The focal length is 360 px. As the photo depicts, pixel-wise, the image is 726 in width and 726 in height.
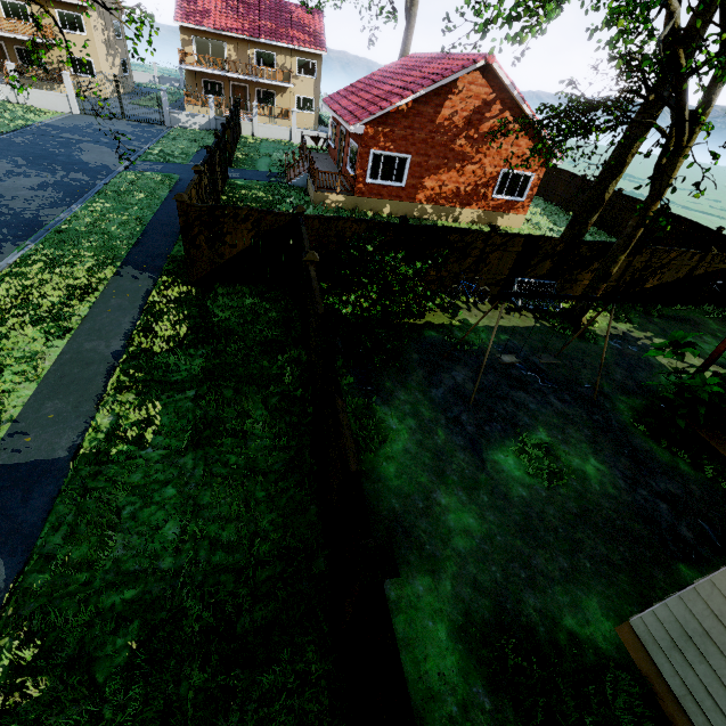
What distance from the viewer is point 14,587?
466 centimetres

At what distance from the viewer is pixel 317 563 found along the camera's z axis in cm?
533

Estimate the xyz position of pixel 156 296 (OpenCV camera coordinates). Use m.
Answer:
(-5.71, -1.83, 10.09)

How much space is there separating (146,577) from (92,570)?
73 centimetres

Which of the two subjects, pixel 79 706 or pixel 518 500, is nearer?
pixel 79 706

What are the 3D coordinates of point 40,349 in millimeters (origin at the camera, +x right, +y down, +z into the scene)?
(-7070, -295, 7986)

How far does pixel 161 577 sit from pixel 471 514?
15.7 feet

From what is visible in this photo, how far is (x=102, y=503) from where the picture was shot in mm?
5614

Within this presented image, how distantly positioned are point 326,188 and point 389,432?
1450cm

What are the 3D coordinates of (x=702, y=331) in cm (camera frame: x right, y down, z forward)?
(1297, -121, 1394)

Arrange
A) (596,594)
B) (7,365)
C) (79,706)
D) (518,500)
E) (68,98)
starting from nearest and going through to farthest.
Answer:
(79,706), (596,594), (518,500), (7,365), (68,98)

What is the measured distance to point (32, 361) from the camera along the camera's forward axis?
25.2 feet

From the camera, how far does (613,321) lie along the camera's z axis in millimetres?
13332

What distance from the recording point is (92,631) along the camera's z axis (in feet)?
14.5

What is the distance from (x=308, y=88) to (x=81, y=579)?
148 ft

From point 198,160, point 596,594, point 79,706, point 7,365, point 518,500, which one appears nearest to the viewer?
point 79,706

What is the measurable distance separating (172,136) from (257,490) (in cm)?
2991

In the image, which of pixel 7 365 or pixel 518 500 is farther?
pixel 7 365

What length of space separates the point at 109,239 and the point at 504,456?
1391cm

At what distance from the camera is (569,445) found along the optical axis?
8.06 meters

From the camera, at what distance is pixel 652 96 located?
9.18m

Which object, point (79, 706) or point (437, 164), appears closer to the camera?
point (79, 706)

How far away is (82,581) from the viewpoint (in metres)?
4.79
